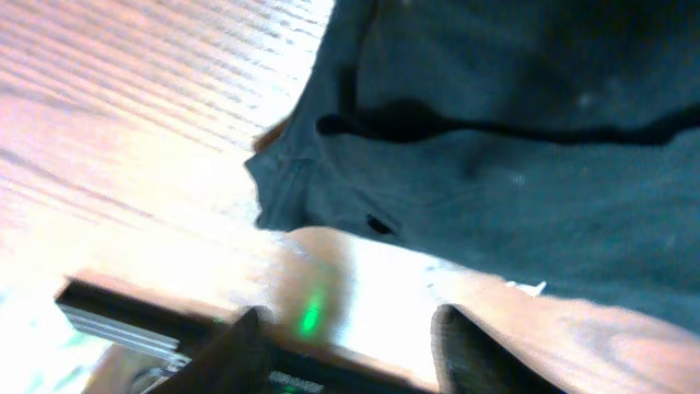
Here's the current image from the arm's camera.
[request] In its own camera frame, must the tool tip rise or drop to point straight at the garment at x=487, y=146?
[reply] up
[request] Does aligning the hand with the garment at x=487, y=146 involve moving right?
[reply] yes
[request] How far forward must the end effector still travel before its fingertips draw level with the garment at x=487, y=146?
[reply] approximately 0.034 m
